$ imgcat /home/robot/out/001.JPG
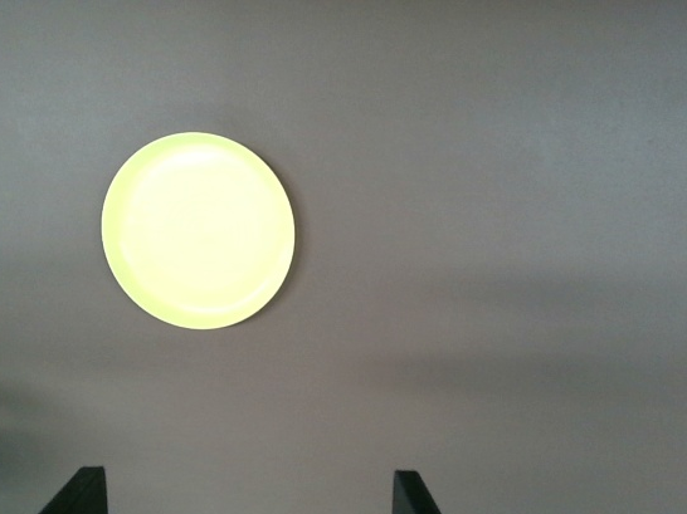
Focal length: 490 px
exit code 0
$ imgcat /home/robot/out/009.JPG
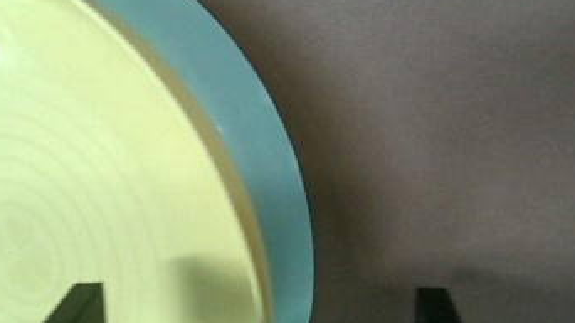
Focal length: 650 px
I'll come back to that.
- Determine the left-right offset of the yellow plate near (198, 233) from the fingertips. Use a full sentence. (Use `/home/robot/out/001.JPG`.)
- The arm's lateral step to align the jaws with the yellow plate near (198, 233) is 7.3 centimetres to the left.
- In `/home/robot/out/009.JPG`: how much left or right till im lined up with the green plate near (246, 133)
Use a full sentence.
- The arm's lateral step to align the jaws with the green plate near (246, 133) is 0.6 centimetres to the left.
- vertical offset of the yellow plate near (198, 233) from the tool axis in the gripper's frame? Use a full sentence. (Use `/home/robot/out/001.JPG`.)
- Measured in the wrist cam image, the yellow plate near (198, 233)'s vertical distance from the end effector's aim line is 9.2 centimetres up.
